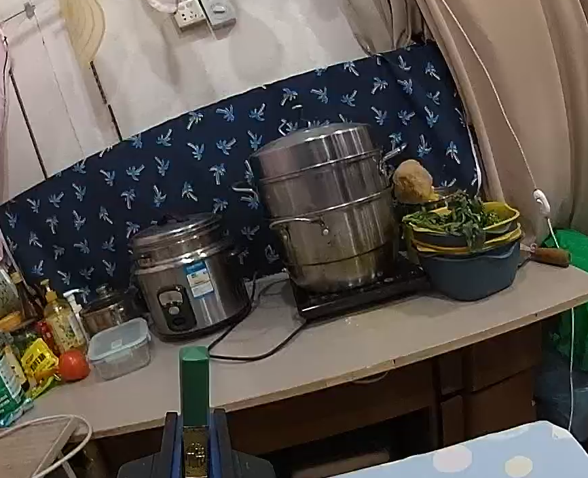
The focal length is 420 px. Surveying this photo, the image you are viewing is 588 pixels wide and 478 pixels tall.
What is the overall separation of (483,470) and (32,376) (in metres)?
0.98

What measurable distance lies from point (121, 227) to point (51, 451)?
74.8cm

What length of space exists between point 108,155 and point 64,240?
0.30 meters

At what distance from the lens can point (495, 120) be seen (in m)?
1.01

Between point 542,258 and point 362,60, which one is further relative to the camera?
point 362,60

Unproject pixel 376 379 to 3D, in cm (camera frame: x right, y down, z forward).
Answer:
(16.1, 25.2, 74.4)

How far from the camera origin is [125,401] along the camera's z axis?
0.69 m

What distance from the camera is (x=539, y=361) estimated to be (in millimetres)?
798

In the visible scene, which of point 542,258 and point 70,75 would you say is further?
point 70,75

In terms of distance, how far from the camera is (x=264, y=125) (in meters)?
1.12

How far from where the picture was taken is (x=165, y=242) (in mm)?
896

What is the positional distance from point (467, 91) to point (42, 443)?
1.25 m

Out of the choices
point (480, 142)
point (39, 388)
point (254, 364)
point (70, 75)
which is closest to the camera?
point (254, 364)

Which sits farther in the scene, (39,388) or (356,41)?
(356,41)

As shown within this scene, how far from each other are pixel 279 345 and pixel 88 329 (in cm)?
59.8

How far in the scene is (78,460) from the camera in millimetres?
663

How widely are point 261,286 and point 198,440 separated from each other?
1.12m

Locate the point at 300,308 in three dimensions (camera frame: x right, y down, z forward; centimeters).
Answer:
(1.4, 13.9, 84.5)

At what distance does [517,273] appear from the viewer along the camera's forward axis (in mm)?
829

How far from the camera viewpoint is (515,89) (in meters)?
0.99

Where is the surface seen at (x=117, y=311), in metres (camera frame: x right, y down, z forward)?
(-0.462, 0.186, 1.028)

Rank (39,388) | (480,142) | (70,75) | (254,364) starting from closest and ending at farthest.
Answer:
(254,364), (39,388), (480,142), (70,75)

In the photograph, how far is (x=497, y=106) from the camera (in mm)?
999
